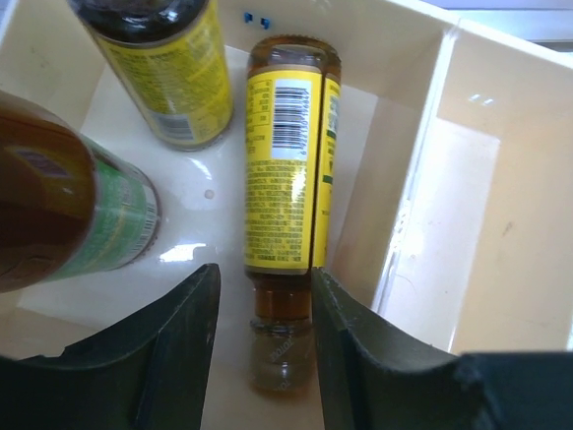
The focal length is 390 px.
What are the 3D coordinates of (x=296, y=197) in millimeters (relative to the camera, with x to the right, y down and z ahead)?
(4, -7, 160)

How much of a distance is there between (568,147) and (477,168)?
5.0cm

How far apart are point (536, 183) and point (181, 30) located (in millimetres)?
169

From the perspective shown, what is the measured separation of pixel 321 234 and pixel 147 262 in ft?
0.293

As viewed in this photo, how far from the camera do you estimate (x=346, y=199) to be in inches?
8.00

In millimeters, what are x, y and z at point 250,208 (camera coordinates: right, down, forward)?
(-16, -3, 167)

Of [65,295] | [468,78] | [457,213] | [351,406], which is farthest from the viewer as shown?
[457,213]

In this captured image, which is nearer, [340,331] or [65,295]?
[340,331]

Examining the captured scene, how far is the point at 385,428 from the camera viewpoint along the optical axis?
2.09 inches

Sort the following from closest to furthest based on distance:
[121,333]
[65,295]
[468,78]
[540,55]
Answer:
1. [121,333]
2. [540,55]
3. [468,78]
4. [65,295]

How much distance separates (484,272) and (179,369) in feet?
0.557

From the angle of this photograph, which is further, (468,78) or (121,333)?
(468,78)

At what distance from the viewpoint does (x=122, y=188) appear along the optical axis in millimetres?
133

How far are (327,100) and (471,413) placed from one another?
0.145 meters

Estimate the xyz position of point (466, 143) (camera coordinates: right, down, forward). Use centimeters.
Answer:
(10.0, -4.0, 21.1)

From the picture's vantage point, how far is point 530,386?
32 mm

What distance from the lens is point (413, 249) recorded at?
20.6cm

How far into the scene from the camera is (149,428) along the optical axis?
67 mm

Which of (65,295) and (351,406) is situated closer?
(351,406)

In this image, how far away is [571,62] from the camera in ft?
0.462

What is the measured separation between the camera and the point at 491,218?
0.670ft

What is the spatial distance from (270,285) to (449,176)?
11.8cm

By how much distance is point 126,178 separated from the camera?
0.463ft
